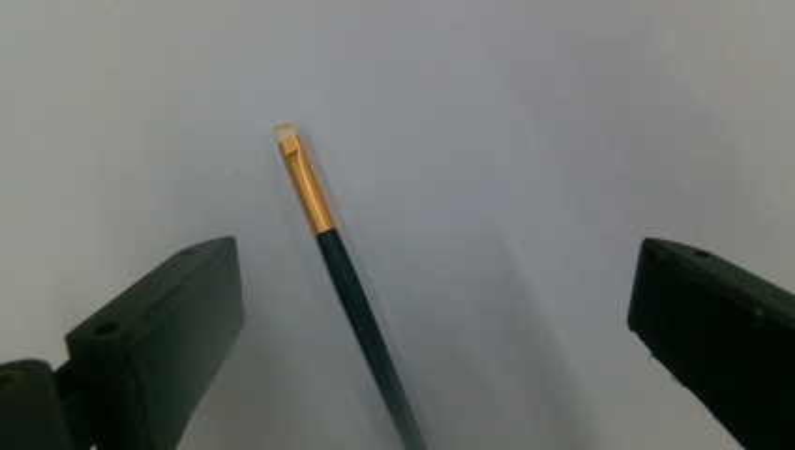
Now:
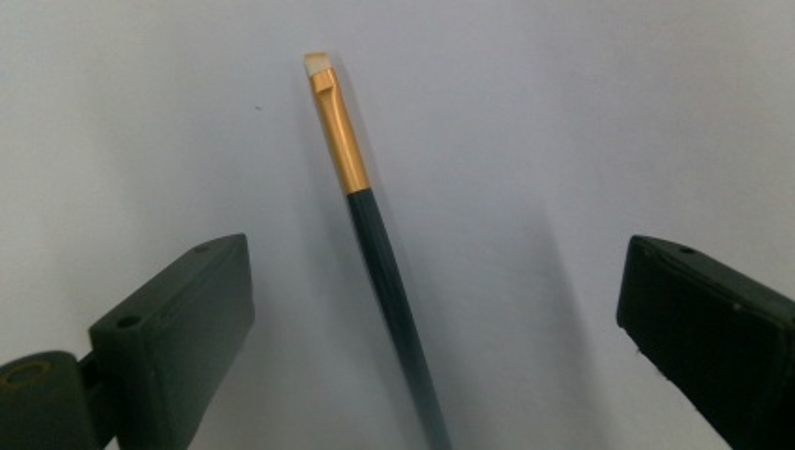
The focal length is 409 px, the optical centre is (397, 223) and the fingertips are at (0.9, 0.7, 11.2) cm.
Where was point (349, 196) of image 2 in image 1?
[318, 236]
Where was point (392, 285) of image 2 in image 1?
[361, 310]
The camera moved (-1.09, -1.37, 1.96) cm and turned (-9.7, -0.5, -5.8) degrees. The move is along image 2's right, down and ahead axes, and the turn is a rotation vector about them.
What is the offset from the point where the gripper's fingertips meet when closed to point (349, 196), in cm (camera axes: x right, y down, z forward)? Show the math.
In image 1: (318, 236)
Lens distortion: small
With the camera's turn undone = (318, 236) rotated by (9.7, 0.5, 5.8) degrees = (323, 159)
Disparity in y = 159 - 196 = -37 px
Pixels from centre = 159 - 223 = -64 px
Depth = (focal length * move down - pixels from centre * move ahead) / disparity = (409 * (-1.37) - (-64) * 1.96) / (-37) = (-560.33 - (-125.44)) / (-37) = -434.89 / (-37) = 11.8 cm
Right of the camera = (x - centre x) * depth / focal length = (349 - 397) * 11.8 / 409 = -1.4 cm
Down from the camera = (y - centre y) * depth / focal length = (196 - 223) * 11.8 / 409 = -0.8 cm
Offset = (right, down, depth) - fingertips = (-1.4, -0.8, 11.8) - (0.9, 0.7, 11.2) = (-2.3, -1.5, 0.6) cm
If I closed now, would that point be between the fingertips? maybe
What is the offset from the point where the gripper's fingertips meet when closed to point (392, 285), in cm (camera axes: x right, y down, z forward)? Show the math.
In image 1: (361, 310)
Lens distortion: small
With the camera's turn undone = (361, 310) rotated by (9.7, 0.5, 5.8) degrees = (360, 236)
Disparity in y = 236 - 285 = -49 px
Pixels from centre = 236 - 223 = 13 px
Depth = (focal length * move down - pixels from centre * move ahead) / disparity = (409 * (-1.37) - 13 * 1.96) / (-49) = (-560.33 - 25.48) / (-49) = -585.81 / (-49) = 12.0 cm
Right of the camera = (x - centre x) * depth / focal length = (392 - 397) * 12.0 / 409 = -0.1 cm
Down from the camera = (y - centre y) * depth / focal length = (285 - 223) * 12.0 / 409 = 1.8 cm
Offset = (right, down, depth) - fingertips = (-0.1, 1.8, 12.0) - (0.9, 0.7, 11.2) = (-1.0, 1.1, 0.8) cm
If I closed now, would that point be between the fingertips? maybe
